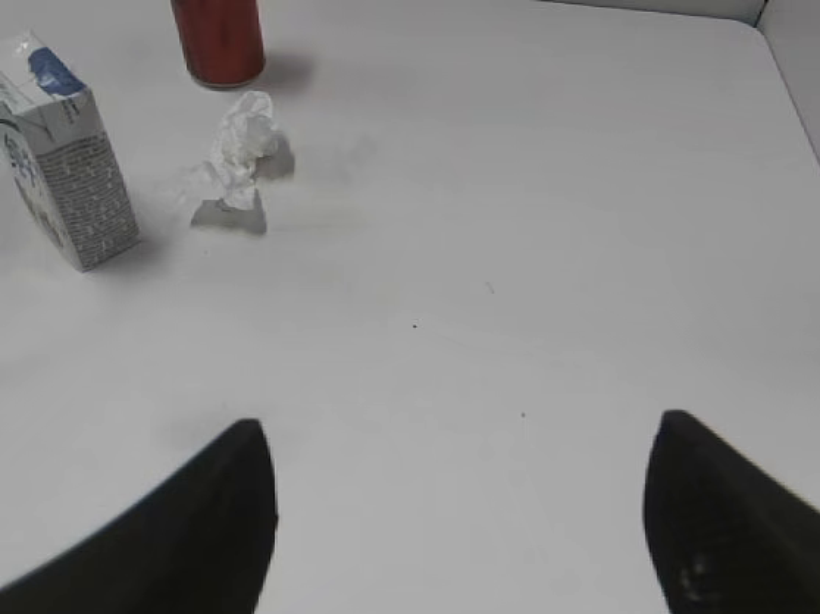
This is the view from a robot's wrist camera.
### Checking alignment with the carton seen at (x=53, y=138): does the arm go left or right?
left

### Looking through the wrist camera, do I go up or down to face the carton seen at (x=53, y=138) head-on?
up

### How far ahead, along the approach direction, is the carton seen at (x=53, y=138) from the gripper fingers, in centimeters? Digits only.
25.5

